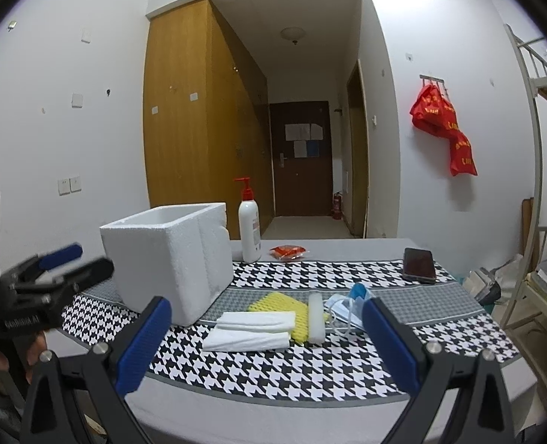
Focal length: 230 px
**From this vantage point, how far off is point (248, 240) (centimetres)? A rough figure will do.**
That's 53 centimetres.

**what depth is point (404, 95) at
(Unit: centimetres) A rough figure will do.**
Roughly 111 centimetres.

**How do point (297, 314) and point (405, 186) compare, which is closer to the camera?**
Point (297, 314) is nearer.

**Which would the camera see as farther away: point (198, 363) or point (451, 219)?**
Point (451, 219), it's more distant.

**the depth at point (380, 194) (centimetres)? A rough figure will do.**
It's about 169 centimetres away.

**Estimate the distance that separates point (405, 186) and point (404, 95). (Unit: centimetres) A rough figure will do.**
Straight line: 60 centimetres.

